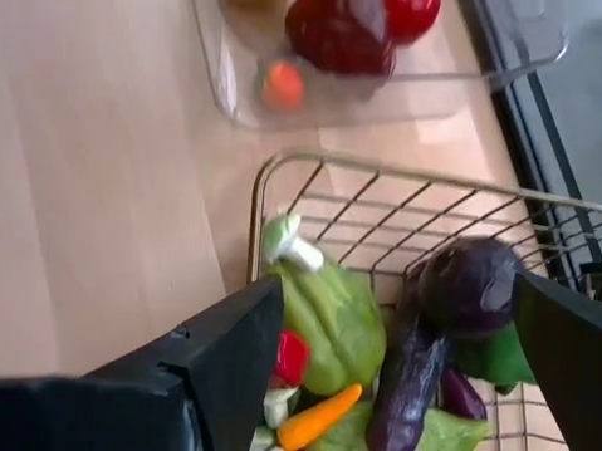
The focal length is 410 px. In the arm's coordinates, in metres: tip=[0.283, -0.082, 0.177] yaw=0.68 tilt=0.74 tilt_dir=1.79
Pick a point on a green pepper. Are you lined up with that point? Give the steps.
Green pepper: pixel (326, 318)
Going straight down, the gripper lands at: (266, 324)
Gap right in the picture ≈ 0.023 m
Gap up in the picture ≈ 0.002 m
Picture right, in the arm's axes = (cos(yaw), sin(yaw)) = (cos(0.68), sin(0.68)) = (0.778, 0.629)
Picture up, in the arm's axes = (-sin(yaw), cos(yaw)) = (-0.629, 0.778)
Move = gap right · picture right + gap up · picture up = 0.023 · (0.778, 0.629) + 0.002 · (-0.629, 0.778) = (0.017, 0.016) m
New position = tip + move = (0.283, -0.082) + (0.017, 0.016) = (0.300, -0.066) m
Distance to move = √(0.017² + 0.016²) = 0.023 m
Lined up (within 0.02 m)? 0.023 ≥ 0.02, so no
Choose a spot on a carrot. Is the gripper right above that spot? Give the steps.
Carrot: pixel (319, 420)
Going straight down, the gripper lands at: (266, 324)
Gap right in the picture ≈ 0.027 m
Gap up in the picture ≈ -0.054 m
Picture right, in the arm's axes = (cos(yaw), sin(yaw)) = (cos(0.68), sin(0.68)) = (0.778, 0.629)
Picture up, in the arm's axes = (-sin(yaw), cos(yaw)) = (-0.629, 0.778)
Move = gap right · picture right + gap up · picture up = 0.027 · (0.778, 0.629) + (-0.054) · (-0.629, 0.778) = (0.055, -0.025) m
New position = tip + move = (0.283, -0.082) + (0.055, -0.025) = (0.338, -0.107) m
Distance to move = √(0.055² + (-0.025)²) = 0.060 m
Lined up (within 0.02 m)? 0.060 ≥ 0.02, so no
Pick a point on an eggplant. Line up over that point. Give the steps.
Eggplant: pixel (465, 288)
Going straight down, the gripper lands at: (266, 324)
Gap right in the picture ≈ 0.099 m
Gap up in the picture ≈ 0.019 m
Picture right, in the arm's axes = (cos(yaw), sin(yaw)) = (cos(0.68), sin(0.68)) = (0.778, 0.629)
Picture up, in the arm's axes = (-sin(yaw), cos(yaw)) = (-0.629, 0.778)
Move = gap right · picture right + gap up · picture up = 0.099 · (0.778, 0.629) + 0.019 · (-0.629, 0.778) = (0.065, 0.077) m
New position = tip + move = (0.283, -0.082) + (0.065, 0.077) = (0.348, -0.005) m
Distance to move = √(0.065² + 0.077²) = 0.101 m
Lined up before moving (within 0.02 m)? 0.101 ≥ 0.02, so no
